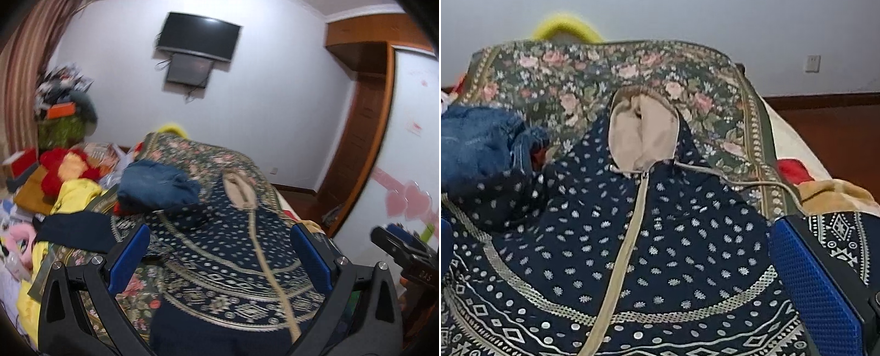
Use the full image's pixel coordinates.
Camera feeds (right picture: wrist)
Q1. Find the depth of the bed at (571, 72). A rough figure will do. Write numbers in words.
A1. Eight hundred eighty-five millimetres.

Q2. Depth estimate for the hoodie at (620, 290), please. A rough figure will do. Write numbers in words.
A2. Three hundred seventy millimetres.

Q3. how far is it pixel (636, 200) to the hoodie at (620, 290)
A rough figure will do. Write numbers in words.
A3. One hundred sixty-four millimetres.

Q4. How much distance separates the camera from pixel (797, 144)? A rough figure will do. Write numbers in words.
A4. Seven hundred fifty-seven millimetres.

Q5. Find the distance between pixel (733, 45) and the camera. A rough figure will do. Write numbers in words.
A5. One thousand seven hundred millimetres.

